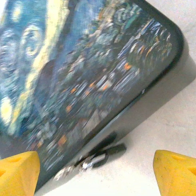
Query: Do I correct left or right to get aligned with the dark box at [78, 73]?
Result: Left.
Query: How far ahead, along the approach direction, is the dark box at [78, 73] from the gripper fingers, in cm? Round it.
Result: 3 cm.
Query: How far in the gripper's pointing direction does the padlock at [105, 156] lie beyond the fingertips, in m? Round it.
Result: 0.04 m.
